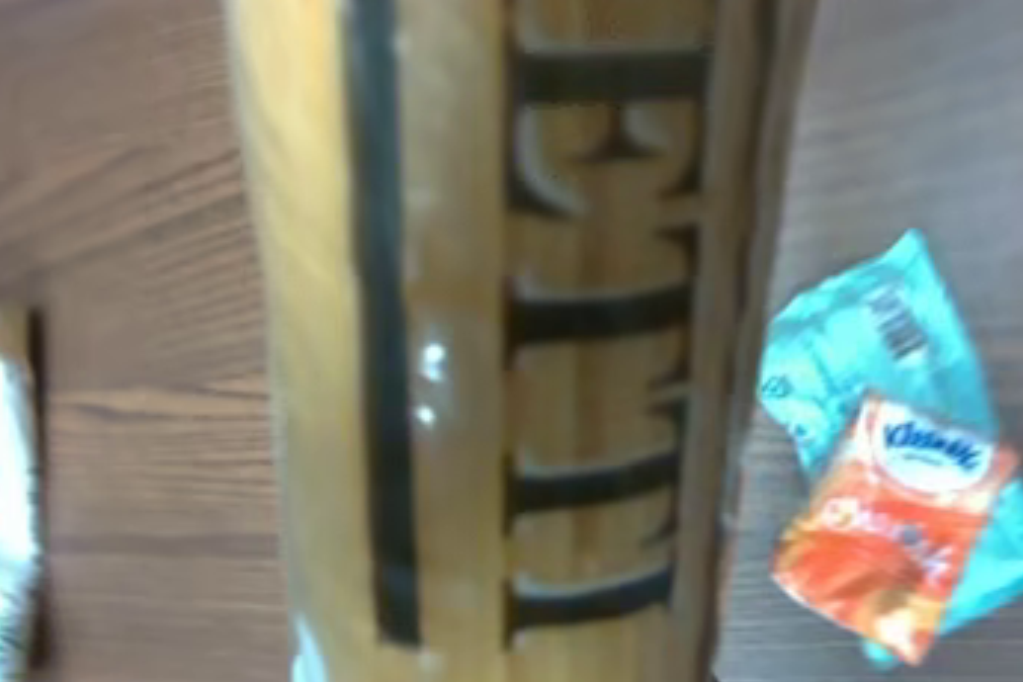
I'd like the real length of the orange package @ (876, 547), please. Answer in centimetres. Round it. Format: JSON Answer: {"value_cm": 7}
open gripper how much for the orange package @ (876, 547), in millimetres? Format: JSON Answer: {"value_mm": 47}
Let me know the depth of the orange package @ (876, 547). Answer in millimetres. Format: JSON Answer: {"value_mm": 303}
